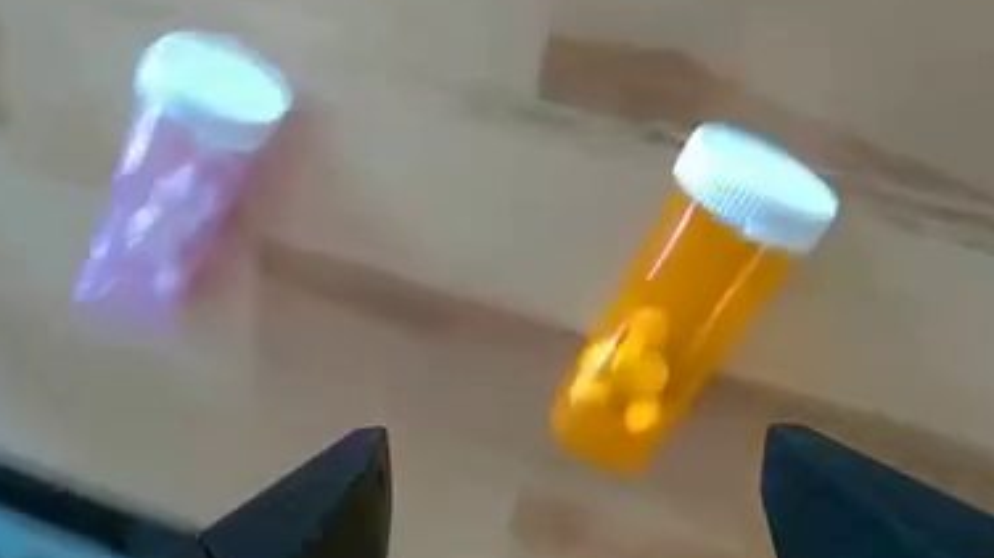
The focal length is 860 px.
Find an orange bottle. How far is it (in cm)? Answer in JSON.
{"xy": [688, 300], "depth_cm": 14.3}
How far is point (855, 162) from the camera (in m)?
0.146
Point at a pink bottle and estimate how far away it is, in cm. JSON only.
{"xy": [178, 173], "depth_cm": 18.0}
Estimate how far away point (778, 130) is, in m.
0.148
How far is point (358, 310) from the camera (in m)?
0.190
